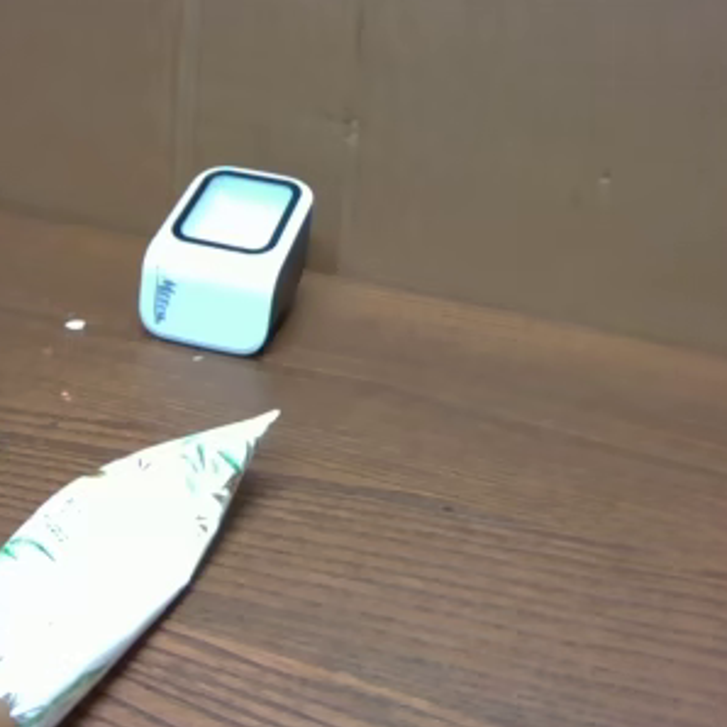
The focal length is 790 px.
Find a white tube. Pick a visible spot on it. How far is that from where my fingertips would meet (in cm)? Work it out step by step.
Where the fingertips would meet: pixel (352, 599), depth ≈ 9.5 cm
White tube: pixel (93, 567), depth ≈ 29.5 cm
Forward = object depth − fingertip depth = 29.5 − 9.5 = 20.0 cm
Right of the fingertips ≈ -9.7 cm
Down from the fingertips ≈ 6.2 cm
Straight-line distance = √(forward² + right² + down²) = √(20.0² + (-9.7)² + 6.2²) = 23.1 cm
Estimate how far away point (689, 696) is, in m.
0.32
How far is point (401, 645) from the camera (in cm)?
32.1
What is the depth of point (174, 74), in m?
0.64
